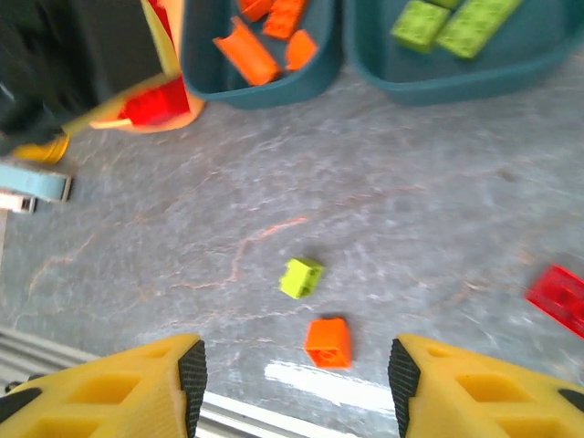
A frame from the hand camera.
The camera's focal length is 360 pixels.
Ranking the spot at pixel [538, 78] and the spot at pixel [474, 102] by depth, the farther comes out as the spot at pixel [474, 102].
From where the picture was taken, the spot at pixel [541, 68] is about 21.9 cm away.
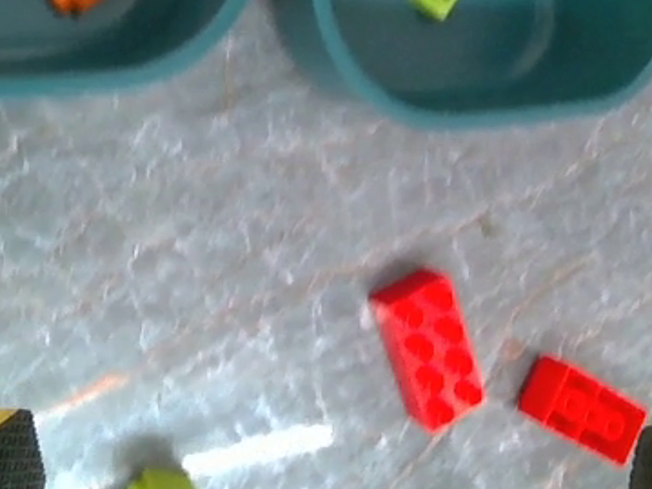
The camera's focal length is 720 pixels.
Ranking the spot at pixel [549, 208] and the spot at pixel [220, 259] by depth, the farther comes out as the spot at pixel [549, 208].
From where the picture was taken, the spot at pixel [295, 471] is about 31.5 cm away.
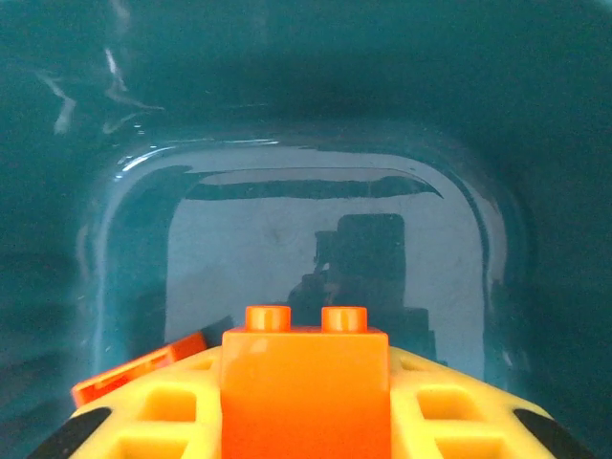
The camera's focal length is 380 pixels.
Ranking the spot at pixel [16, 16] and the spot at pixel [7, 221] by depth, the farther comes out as the spot at pixel [7, 221].
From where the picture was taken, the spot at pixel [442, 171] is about 11.4 cm away.
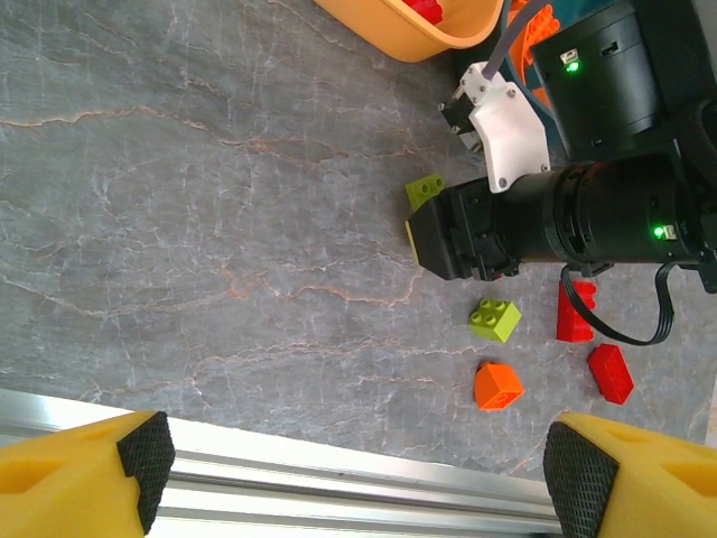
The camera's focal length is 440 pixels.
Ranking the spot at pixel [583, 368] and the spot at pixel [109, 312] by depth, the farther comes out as the spot at pixel [583, 368].
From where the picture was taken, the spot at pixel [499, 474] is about 42.9 cm away.
